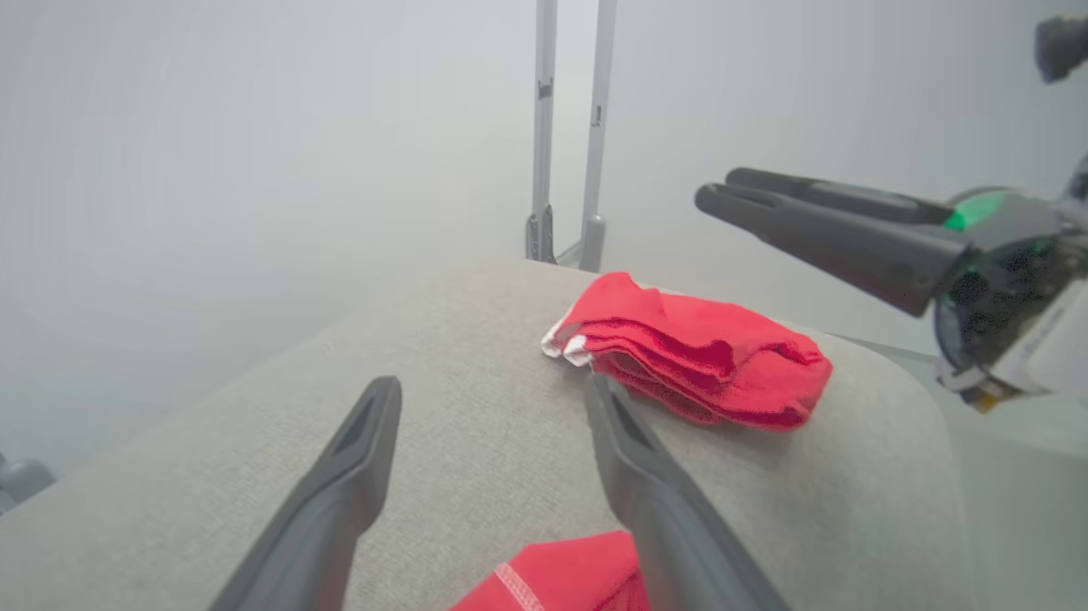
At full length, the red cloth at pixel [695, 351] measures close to 16.7 centimeters.
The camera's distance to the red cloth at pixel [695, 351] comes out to 26.9 centimeters.
